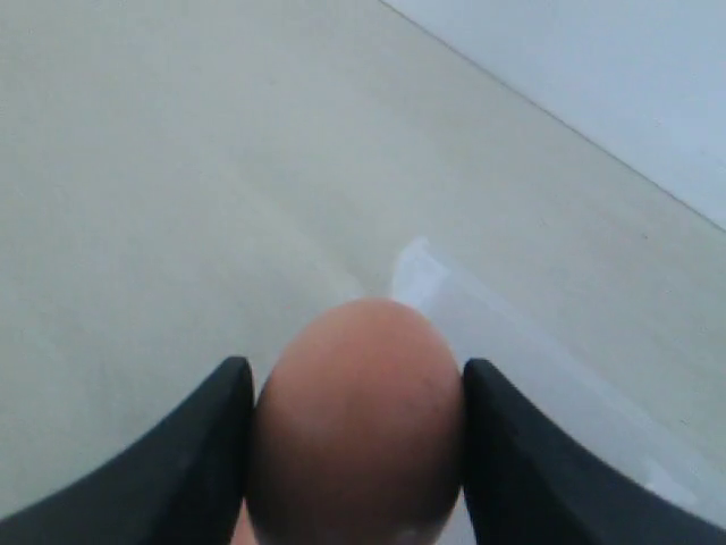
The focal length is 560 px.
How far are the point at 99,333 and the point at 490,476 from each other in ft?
0.976

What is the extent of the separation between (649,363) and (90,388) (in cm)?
33.3

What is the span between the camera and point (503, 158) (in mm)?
441

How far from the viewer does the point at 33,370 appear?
1.047 ft

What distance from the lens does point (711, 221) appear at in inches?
16.36

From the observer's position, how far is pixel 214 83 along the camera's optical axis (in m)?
0.467

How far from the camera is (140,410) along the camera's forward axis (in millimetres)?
311

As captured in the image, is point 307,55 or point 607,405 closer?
point 607,405

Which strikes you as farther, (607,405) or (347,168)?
(347,168)

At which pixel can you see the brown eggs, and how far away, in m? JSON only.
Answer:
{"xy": [357, 432], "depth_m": 0.094}

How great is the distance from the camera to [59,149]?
0.415 m

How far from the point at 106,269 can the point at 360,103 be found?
23.5 cm

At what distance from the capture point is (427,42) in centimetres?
51.5

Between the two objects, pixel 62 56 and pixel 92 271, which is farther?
pixel 62 56

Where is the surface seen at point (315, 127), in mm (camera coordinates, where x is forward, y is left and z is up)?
(446, 36, 97)

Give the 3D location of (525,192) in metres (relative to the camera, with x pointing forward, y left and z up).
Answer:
(0.424, -0.124, 0.043)

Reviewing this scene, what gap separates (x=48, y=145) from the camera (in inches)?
16.38

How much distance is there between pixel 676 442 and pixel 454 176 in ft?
0.736
